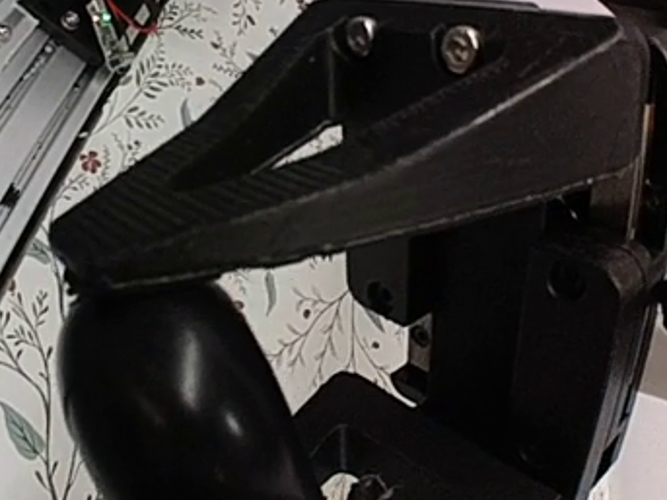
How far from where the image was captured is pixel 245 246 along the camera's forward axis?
0.070m

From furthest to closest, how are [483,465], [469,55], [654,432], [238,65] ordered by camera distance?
[654,432] → [238,65] → [483,465] → [469,55]

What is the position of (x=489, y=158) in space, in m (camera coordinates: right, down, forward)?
(0.019, -0.011, 0.078)

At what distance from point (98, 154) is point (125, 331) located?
336 mm

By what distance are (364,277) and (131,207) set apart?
80 millimetres

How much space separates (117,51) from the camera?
39.2 cm

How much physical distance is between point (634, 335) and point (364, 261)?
0.198 feet

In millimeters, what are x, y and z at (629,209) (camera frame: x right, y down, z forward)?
(51, -6, 106)

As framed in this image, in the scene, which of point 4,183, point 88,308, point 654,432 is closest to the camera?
point 88,308

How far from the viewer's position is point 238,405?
69 mm

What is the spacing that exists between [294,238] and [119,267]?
0.019 metres

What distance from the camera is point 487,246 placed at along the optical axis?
128 millimetres

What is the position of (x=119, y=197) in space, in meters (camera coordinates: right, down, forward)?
(-0.026, -0.006, 0.077)

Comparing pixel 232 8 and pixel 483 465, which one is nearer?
pixel 483 465

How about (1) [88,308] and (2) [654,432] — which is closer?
(1) [88,308]

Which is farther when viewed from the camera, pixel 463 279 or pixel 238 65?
pixel 238 65

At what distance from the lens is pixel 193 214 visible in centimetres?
7.1

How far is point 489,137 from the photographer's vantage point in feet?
0.251

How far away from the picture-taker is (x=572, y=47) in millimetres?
79

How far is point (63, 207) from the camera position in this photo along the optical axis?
346 mm

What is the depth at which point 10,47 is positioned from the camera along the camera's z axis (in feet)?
1.146

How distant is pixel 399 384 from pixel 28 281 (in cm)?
22.6

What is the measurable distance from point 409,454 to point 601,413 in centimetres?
4.2
